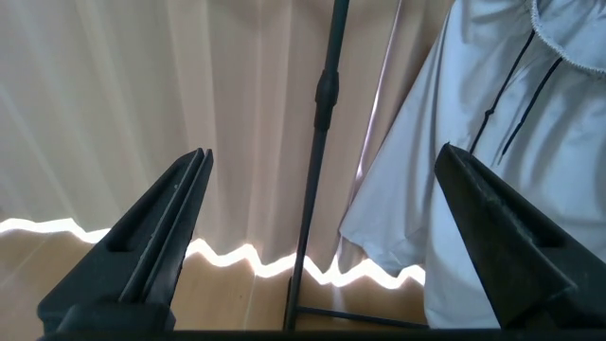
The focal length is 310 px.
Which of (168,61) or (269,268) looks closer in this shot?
(168,61)

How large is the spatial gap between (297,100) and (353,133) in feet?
0.506

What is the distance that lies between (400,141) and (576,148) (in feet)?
0.937

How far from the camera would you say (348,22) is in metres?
0.585

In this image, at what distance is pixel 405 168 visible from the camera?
0.648 m

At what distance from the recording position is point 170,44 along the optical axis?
0.653m

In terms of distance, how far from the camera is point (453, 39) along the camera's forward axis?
1.673 ft

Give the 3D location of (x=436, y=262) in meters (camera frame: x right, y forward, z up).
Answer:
(0.276, 0.614, -0.187)

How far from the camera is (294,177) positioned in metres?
0.839

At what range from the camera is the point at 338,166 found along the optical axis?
2.622 feet

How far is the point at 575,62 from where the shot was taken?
35.1cm

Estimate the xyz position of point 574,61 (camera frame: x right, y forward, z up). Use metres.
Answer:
(0.318, 0.352, 0.126)

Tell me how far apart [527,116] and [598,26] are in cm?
12.4

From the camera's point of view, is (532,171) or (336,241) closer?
(532,171)

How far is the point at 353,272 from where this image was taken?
1.038 meters

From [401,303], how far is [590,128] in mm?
816

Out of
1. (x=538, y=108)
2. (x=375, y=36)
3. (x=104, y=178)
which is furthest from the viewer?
(x=104, y=178)

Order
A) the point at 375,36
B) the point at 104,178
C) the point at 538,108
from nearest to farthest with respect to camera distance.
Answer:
the point at 538,108 → the point at 375,36 → the point at 104,178

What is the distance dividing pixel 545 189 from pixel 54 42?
97.0cm

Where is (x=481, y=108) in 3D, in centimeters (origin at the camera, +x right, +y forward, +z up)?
(30.6, 51.2, 10.4)

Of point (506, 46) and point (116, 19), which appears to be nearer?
point (506, 46)

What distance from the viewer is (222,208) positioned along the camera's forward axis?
0.953 m

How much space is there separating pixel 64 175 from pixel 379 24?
1006 millimetres
